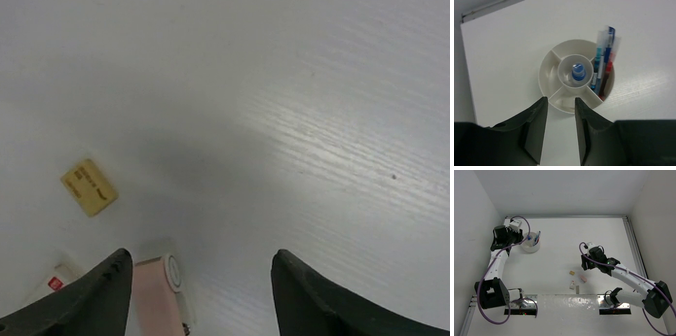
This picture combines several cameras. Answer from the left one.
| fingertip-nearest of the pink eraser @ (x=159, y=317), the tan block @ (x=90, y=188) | the pink eraser |
